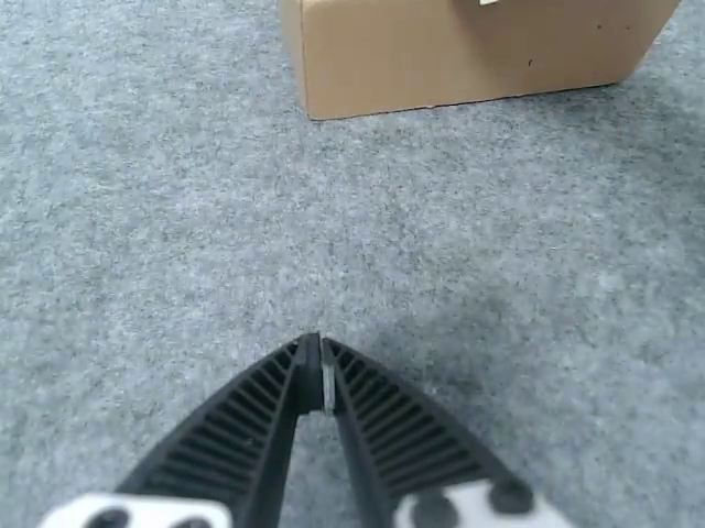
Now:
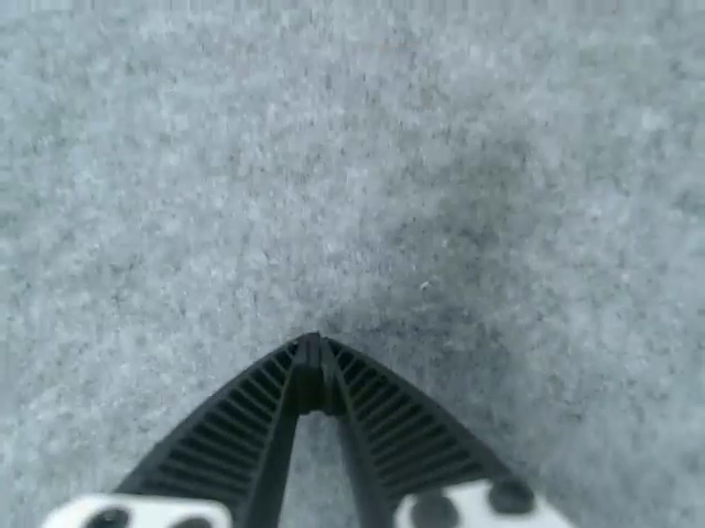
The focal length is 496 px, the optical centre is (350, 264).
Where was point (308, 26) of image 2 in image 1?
[315, 206]
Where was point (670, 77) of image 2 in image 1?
[619, 244]
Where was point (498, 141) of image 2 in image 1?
[477, 299]
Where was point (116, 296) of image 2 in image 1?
[135, 443]
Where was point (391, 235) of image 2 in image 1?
hidden
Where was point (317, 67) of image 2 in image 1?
[322, 238]
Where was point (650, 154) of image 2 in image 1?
[610, 311]
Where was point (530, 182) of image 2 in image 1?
[507, 335]
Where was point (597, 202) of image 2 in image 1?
[568, 353]
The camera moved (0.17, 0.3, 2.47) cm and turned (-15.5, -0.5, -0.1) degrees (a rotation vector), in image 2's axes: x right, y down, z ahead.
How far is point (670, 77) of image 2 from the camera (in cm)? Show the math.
Same point in image 1: (619, 244)
Lens distortion: small
Without the rotation = (619, 244) rotated by (15.5, 0.5, 0.1) degrees = (638, 105)
Disparity in x = 638 - 670 = -32 px
Pixels from centre = 638 - 350 = 288 px
Depth = (focal length * move right - pixels from centre * move ahead) / disparity = (496 * 0.17 - 288 * 2.47) / (-32) = (84.32 - 711.36) / (-32) = -627.04 / (-32) = 19.6 cm
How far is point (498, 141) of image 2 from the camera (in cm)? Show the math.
Same point in image 1: (477, 299)
Lens distortion: small
Without the rotation = (477, 299) rotated by (15.5, 0.5, 0.1) degrees = (484, 164)
Disparity in y = 164 - 141 = 23 px
Pixels from centre = 164 - 264 = -100 px
Depth = (focal length * move down - pixels from centre * move ahead) / disparity = (496 * 0.3 - (-100) * 2.47) / 23 = (148.8 - (-247)) / 23 = 395.8 / 23 = 17.2 cm
